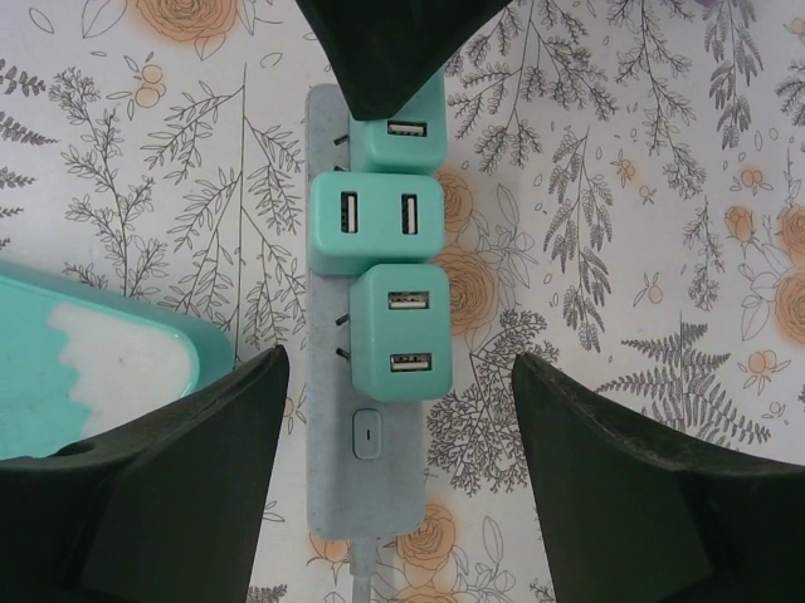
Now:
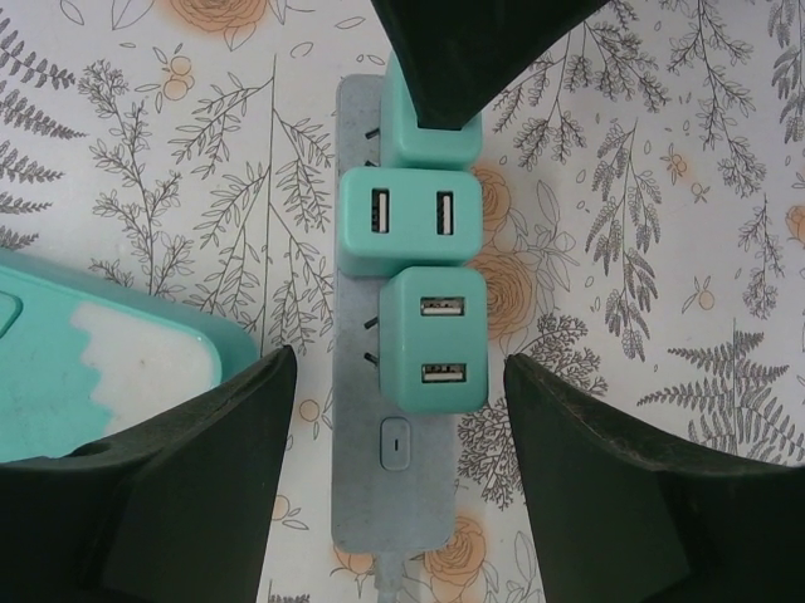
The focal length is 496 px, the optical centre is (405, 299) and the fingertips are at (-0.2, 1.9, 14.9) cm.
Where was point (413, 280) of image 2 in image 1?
[380, 277]
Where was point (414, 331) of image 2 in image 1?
[382, 324]
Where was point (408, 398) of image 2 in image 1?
[378, 387]
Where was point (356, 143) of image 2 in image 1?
[325, 149]
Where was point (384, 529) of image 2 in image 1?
[358, 516]
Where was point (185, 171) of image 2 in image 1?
[158, 176]
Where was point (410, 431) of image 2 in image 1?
[381, 421]
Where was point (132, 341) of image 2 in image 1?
[111, 340]
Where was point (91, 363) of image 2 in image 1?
[69, 362]
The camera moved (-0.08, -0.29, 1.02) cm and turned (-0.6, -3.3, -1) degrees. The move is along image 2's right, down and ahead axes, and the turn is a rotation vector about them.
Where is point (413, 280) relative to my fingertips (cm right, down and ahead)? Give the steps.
In image 1: (380, 277)
Lens distortion: small
Corrected for the turn = (380, 277) rotated by (0.6, 3.3, 1) degrees = (409, 272)
Disparity in y = 272 - 280 = -8 px, too small to triangulate
Depth by eye ≈ 13.3 cm
Right of the camera = (x - centre x) × depth / focal length = (413 - 405) × 13.3 / 496 = 0.2 cm
Down from the camera = (y - centre y) × depth / focal length = (280 - 299) × 13.3 / 496 = -0.5 cm
From the fingertips = (right, down, depth) - fingertips = (0.2, -0.5, 13.3) - (-0.2, 1.9, 14.9) = (0.4, -2.4, -1.6) cm
Between the fingers? no
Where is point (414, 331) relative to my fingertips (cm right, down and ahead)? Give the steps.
In image 1: (382, 324)
Lens distortion: small
Corrected for the turn = (382, 324) rotated by (0.6, 3.3, 1) degrees = (410, 319)
Disparity in y = 319 - 331 = -12 px
Pixels from centre = 319 - 299 = 20 px
Depth = (focal length × move down - pixels from centre × move ahead) / disparity = (496 × (-0.29) - 20 × 1.02) / (-12) = (-143.84 - 20.4) / (-12) = -164.24 / (-12) = 13.7 cm
Right of the camera = (x - centre x) × depth / focal length = (414 - 405) × 13.7 / 496 = 0.2 cm
Down from the camera = (y - centre y) × depth / focal length = (331 - 299) × 13.7 / 496 = 0.9 cm
From the fingertips = (right, down, depth) - fingertips = (0.2, 0.9, 13.7) - (-0.2, 1.9, 14.9) = (0.4, -1.0, -1.2) cm
Between the fingers? maybe
